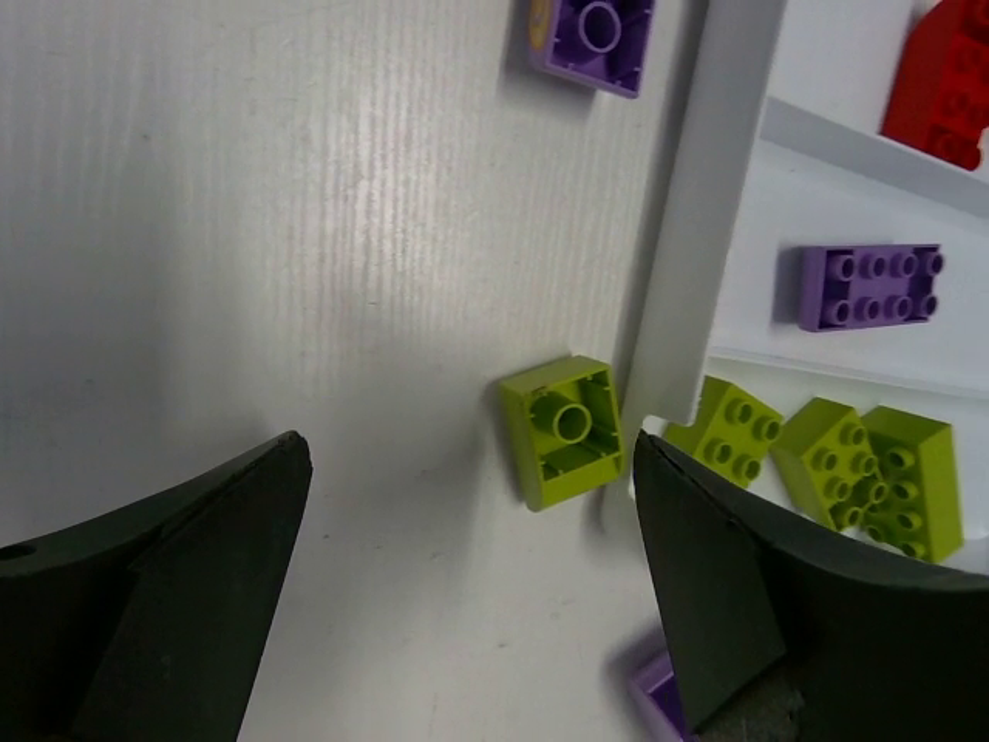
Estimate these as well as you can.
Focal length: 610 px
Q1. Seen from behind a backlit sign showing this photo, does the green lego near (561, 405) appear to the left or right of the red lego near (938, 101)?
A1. Right

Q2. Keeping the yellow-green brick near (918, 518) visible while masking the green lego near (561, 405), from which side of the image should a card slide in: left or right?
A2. Left

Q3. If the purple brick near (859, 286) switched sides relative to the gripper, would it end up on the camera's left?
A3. Yes

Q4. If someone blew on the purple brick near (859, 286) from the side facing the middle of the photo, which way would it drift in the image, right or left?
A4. Right

